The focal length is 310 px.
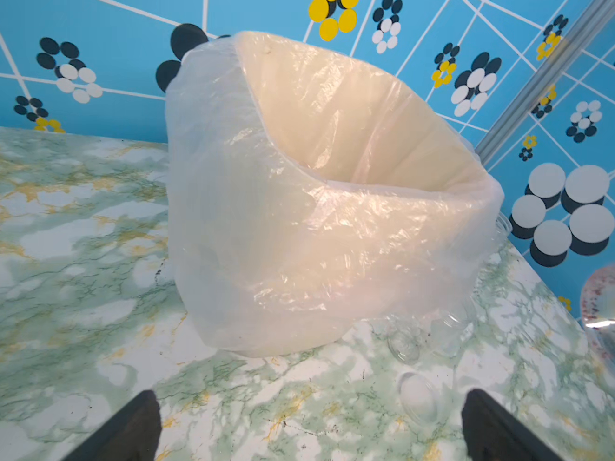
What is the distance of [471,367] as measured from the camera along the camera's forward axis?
1.585ft

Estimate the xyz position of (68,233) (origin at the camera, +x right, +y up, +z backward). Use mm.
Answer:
(-292, -2, -378)

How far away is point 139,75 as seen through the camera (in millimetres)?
479

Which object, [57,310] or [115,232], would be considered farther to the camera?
[115,232]

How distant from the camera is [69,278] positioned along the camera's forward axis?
346 mm

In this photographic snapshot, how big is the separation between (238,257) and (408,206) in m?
0.11

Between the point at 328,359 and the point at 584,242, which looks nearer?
the point at 328,359

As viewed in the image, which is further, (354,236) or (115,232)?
(115,232)

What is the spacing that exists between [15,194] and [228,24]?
14.17 inches

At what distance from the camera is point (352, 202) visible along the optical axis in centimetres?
18.0

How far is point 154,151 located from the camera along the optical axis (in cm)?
52.5

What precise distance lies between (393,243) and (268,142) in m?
0.10

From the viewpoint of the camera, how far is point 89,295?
343 millimetres

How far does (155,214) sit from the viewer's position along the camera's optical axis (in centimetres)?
44.3

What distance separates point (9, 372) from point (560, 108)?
104.7 cm

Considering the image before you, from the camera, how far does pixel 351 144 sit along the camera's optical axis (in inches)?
14.79

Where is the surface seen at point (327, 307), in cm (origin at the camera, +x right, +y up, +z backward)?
(1.4, -4.6, -20.0)

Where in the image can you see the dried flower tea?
(597, 281)
